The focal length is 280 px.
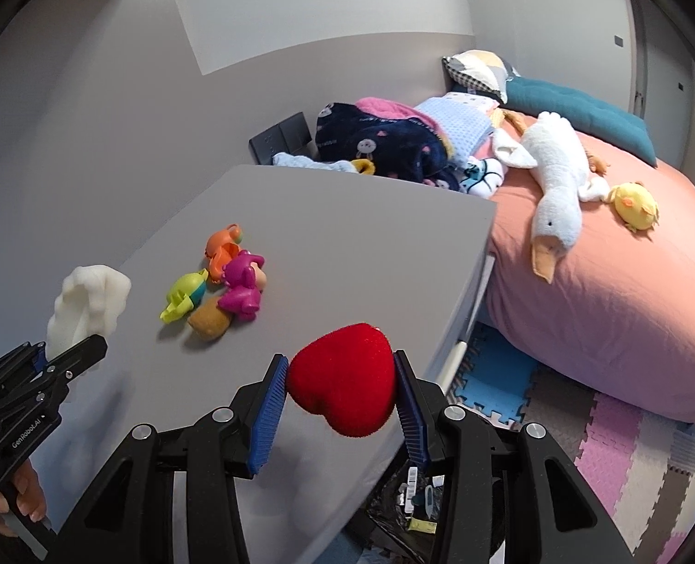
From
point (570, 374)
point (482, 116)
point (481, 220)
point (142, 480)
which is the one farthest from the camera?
point (482, 116)

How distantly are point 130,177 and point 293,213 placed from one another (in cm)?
30.8

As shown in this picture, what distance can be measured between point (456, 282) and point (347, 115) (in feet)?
1.661

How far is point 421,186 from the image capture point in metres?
0.339

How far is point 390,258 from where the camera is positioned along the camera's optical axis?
0.268 meters

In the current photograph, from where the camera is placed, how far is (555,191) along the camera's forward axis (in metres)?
0.579

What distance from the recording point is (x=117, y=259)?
373mm

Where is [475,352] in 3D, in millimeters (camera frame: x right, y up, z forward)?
(461, -251, 918)

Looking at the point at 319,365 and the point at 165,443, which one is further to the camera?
the point at 319,365

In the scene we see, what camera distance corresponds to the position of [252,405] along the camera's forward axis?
8.0 centimetres

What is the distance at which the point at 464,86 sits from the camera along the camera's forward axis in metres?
1.292

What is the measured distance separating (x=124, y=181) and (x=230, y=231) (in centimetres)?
26.1

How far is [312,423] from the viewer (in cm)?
17.8

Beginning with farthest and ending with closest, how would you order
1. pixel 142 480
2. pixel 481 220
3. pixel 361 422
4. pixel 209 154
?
pixel 209 154, pixel 481 220, pixel 361 422, pixel 142 480

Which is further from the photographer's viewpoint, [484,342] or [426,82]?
[426,82]

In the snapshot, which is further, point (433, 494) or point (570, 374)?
point (570, 374)

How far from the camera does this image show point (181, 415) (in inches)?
7.63

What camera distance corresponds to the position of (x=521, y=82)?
3.857 feet

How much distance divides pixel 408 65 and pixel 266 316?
3.935 ft

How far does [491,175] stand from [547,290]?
36.5 centimetres

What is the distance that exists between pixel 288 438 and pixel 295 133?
2.117ft

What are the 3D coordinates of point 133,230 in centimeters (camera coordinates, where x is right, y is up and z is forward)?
(-37.5, 9.5, 38.6)

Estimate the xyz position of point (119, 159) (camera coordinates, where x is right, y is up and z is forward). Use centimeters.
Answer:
(-37.1, 20.6, 31.7)
